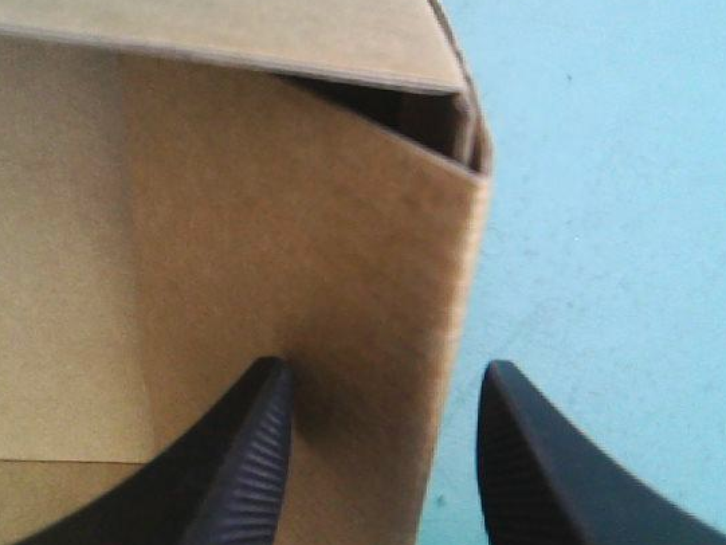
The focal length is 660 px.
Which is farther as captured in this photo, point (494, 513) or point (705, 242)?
point (705, 242)

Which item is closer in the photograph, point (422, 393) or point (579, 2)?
point (422, 393)

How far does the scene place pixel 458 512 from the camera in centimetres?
26.2

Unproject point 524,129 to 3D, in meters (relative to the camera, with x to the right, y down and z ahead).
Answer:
(0.061, -0.055, 0.249)

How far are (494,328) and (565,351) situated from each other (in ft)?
0.097

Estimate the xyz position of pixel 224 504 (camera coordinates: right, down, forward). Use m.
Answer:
(-0.016, 0.026, 0.078)

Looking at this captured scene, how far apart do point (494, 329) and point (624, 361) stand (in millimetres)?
53

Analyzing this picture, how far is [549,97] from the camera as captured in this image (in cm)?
24.9

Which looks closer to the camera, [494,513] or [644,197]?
[494,513]

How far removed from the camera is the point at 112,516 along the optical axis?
0.073m

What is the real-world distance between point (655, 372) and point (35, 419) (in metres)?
0.229

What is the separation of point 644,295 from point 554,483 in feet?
0.648

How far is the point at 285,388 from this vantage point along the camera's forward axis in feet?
0.367

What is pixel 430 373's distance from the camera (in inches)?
4.04

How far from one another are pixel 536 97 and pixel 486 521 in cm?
17.8

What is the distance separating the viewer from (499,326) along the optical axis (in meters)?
0.256

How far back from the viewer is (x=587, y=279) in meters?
0.256

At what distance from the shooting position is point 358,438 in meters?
0.122

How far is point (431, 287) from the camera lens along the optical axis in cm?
9.5

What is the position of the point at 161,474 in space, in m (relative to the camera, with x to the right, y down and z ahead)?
(-0.024, 0.024, 0.082)

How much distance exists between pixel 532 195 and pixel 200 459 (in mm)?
194
